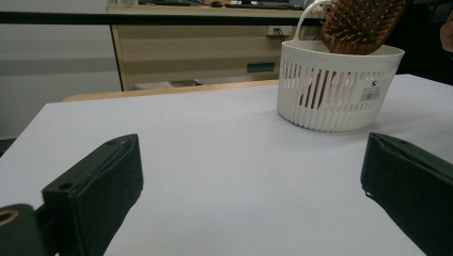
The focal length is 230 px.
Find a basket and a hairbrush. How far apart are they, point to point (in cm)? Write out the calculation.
Basket: pixel (337, 84), depth ≈ 27.1 cm
Hairbrush: pixel (362, 24), depth ≈ 29.4 cm
Gap across the image ≈ 9.4 cm
Depth gap = 29.4 - 27.1 = 2.3 cm
Distance = √(gap across the image² + depth gap²) = √(9.4² + 2.3²) = 9.7 cm
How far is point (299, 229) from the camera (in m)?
0.172
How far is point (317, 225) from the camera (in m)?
0.176
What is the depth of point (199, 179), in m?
0.217
